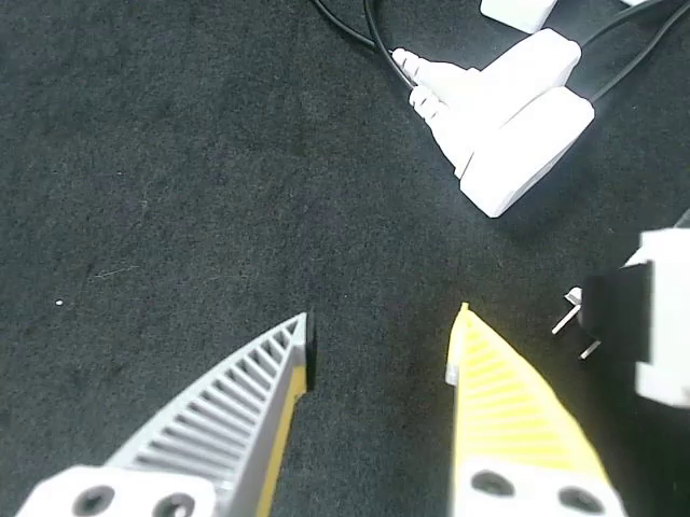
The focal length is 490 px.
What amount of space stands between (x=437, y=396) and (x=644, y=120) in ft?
0.477

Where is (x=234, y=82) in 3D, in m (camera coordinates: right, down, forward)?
(-0.045, -0.078, 0.225)

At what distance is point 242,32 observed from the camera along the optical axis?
0.233m

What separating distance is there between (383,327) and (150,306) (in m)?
0.093

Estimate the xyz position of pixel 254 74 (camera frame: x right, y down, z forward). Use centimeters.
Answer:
(-3.6, -8.1, 22.6)

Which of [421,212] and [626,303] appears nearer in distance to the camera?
[626,303]

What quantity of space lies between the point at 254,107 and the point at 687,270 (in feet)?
0.574

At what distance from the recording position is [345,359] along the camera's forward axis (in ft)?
0.606

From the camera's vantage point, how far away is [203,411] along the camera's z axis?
0.304ft

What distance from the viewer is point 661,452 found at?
169mm

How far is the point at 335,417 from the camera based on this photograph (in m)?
0.179

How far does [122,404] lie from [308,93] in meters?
0.150

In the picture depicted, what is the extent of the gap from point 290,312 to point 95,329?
78 mm

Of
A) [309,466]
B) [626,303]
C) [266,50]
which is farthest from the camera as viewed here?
[266,50]

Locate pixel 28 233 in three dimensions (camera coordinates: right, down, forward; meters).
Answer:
(-0.130, -0.008, 0.209)

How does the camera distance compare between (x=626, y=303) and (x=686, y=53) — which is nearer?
(x=626, y=303)

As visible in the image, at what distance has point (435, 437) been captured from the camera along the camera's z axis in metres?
0.175

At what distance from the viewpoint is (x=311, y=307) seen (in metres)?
0.192

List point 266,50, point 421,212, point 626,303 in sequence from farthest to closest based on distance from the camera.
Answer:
point 266,50
point 421,212
point 626,303

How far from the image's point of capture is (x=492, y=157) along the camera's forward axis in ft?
0.578

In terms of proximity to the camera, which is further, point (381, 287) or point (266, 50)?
point (266, 50)

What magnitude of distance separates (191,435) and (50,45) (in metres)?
0.231

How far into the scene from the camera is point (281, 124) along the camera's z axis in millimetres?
217
